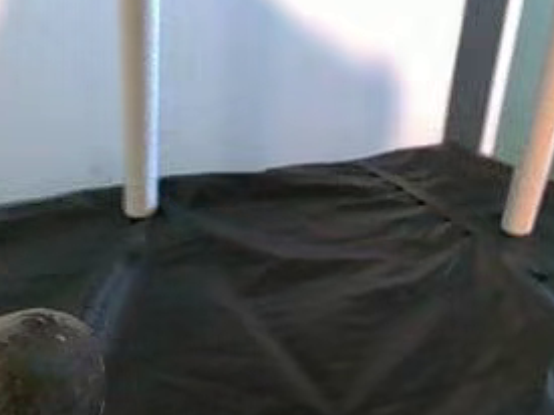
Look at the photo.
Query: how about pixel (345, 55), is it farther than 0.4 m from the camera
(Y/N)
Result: Y
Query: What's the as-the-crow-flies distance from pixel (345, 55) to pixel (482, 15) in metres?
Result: 0.18
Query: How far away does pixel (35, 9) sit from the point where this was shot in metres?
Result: 0.70
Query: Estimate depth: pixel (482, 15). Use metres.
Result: 0.95
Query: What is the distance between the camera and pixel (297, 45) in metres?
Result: 0.84
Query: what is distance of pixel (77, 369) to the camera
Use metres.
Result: 0.09
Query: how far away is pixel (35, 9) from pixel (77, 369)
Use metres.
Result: 0.66
